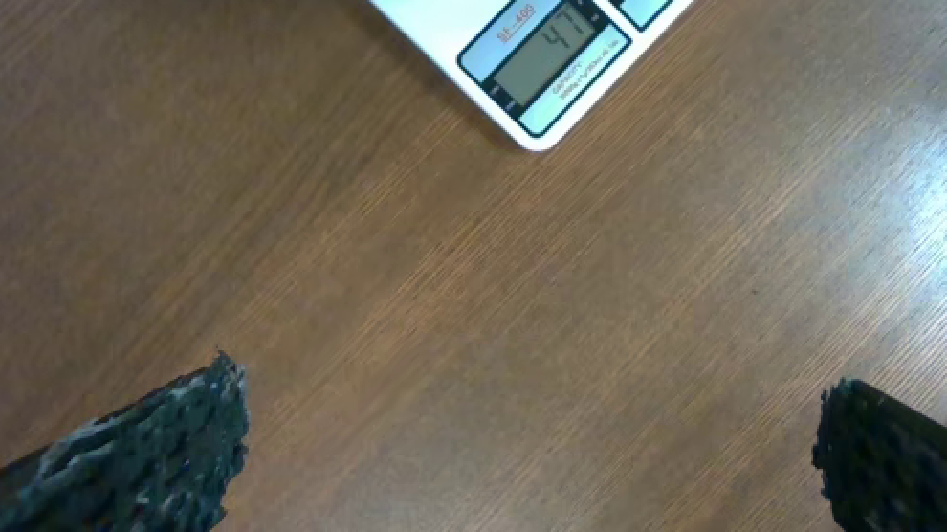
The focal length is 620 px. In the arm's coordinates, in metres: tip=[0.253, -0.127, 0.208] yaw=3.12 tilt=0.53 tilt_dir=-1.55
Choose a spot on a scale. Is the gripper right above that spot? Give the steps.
Scale: pixel (534, 23)
Spot straight below the gripper: (552, 288)
Gap right in the picture ~ -0.009 m
Gap up in the picture ~ 0.128 m
Picture right, in the arm's axes = (cos(yaw), sin(yaw)) = (cos(3.12), sin(3.12)) = (-1.000, 0.022)
Picture up, in the arm's axes = (-sin(yaw), cos(yaw)) = (-0.022, -1.000)
Move = gap right * picture right + gap up * picture up = -0.009 * (-1.000, 0.022) + 0.128 * (-0.022, -1.000) = (0.006, -0.128) m
Target = tip + move = (0.253, -0.127) + (0.006, -0.128) = (0.259, -0.255) m
Distance to move = sqrt(0.006**2 + (-0.128)**2) = 0.128 m
Lined up (within 0.02 m)? 0.128 >= 0.02, so no
